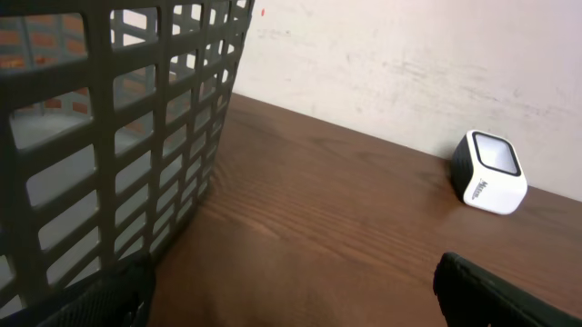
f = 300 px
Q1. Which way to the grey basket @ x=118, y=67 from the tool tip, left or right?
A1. left

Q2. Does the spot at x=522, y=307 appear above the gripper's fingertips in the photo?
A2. no

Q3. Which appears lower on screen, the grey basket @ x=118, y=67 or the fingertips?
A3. the fingertips

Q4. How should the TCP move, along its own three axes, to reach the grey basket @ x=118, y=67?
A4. 63 mm left, 57 mm up and 40 mm forward

